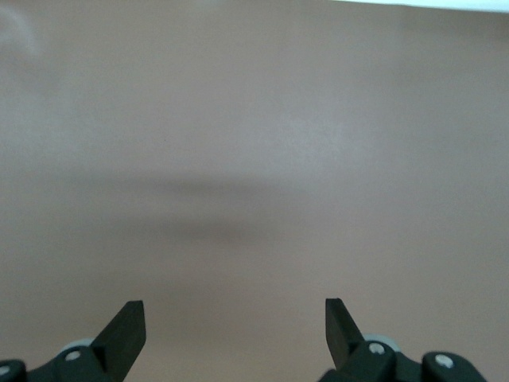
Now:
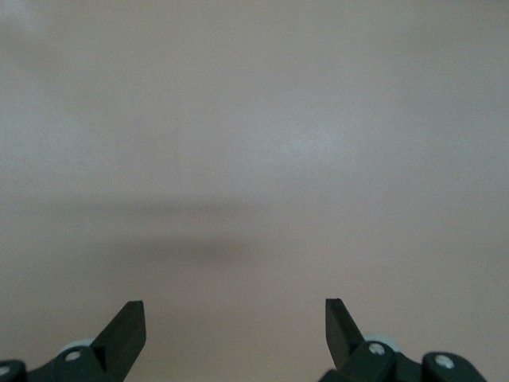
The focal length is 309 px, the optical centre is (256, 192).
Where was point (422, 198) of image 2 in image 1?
[396, 228]
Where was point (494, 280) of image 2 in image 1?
[461, 310]
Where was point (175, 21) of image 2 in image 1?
[167, 47]
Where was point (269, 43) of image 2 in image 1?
[256, 72]
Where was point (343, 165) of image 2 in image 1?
[322, 193]
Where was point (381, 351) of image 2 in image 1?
on the gripper
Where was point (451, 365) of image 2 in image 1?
on the gripper
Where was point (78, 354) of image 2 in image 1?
on the gripper
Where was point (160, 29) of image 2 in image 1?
[153, 54]
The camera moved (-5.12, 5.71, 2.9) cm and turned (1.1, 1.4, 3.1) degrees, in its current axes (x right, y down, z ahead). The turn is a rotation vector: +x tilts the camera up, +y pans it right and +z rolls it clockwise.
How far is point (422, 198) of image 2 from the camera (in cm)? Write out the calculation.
Same point in image 1: (396, 228)
Lens distortion: small
Without the rotation = (396, 228) rotated by (-1.1, -1.4, -3.1) degrees = (389, 226)
Disparity in x = 389 - 422 = -33 px
Pixels from centre = 389 - 256 = 133 px
Depth = (focal length * move right - pixels from centre * move ahead) / disparity = (309 * (-5.12) - 133 * 2.9) / (-33) = (-1582.08 - 385.7) / (-33) = -1967.78 / (-33) = 59.6 cm
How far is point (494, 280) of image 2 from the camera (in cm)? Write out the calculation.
Same point in image 1: (461, 310)
Lens distortion: small
Without the rotation = (461, 310) rotated by (-1.1, -1.4, -3.1) degrees = (458, 304)
Disparity in x = 458 - 494 = -36 px
Pixels from centre = 458 - 256 = 202 px
Depth = (focal length * move right - pixels from centre * move ahead) / disparity = (309 * (-5.12) - 202 * 2.9) / (-36) = (-1582.08 - 585.8) / (-36) = -2167.88 / (-36) = 60.2 cm
